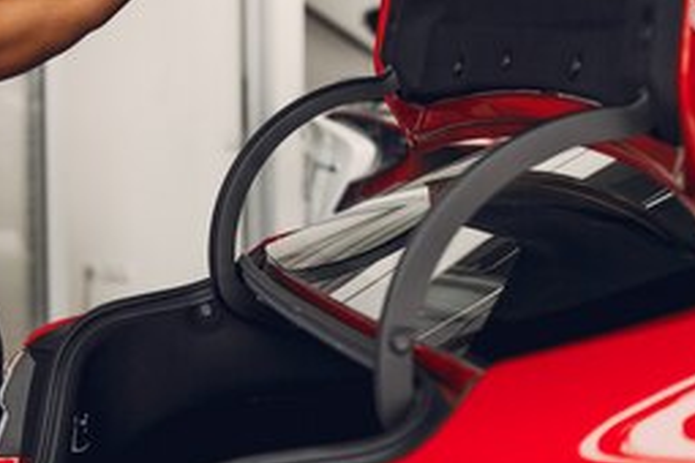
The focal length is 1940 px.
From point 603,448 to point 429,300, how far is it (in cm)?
72

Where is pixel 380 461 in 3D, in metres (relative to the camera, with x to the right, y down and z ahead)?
(0.03, 0.19, 1.64)

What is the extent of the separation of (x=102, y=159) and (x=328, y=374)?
7140mm

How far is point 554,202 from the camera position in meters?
2.39

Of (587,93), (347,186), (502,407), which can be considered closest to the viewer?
(502,407)

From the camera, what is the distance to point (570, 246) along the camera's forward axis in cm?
218

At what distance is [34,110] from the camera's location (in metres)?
9.17

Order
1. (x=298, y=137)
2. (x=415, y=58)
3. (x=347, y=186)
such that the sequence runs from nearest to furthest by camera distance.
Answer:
(x=415, y=58)
(x=347, y=186)
(x=298, y=137)

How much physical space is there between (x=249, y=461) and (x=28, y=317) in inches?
307

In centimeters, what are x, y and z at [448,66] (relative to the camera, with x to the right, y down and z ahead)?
(12, -20, 236)

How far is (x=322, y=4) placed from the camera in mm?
12097

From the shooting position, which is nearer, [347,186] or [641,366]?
[641,366]

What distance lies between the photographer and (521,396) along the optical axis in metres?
1.68

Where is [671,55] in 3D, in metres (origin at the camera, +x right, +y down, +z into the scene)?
(0.28, -0.15, 1.71)

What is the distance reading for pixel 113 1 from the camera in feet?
9.12

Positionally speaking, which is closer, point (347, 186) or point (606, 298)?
point (606, 298)

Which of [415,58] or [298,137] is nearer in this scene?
[415,58]

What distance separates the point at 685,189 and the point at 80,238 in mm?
8247

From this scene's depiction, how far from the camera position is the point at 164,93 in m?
9.72

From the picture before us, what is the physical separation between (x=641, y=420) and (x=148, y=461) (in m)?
1.17

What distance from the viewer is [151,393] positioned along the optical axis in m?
2.68

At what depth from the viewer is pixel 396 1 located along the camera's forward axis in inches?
98.3

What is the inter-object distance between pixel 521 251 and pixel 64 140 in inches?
283
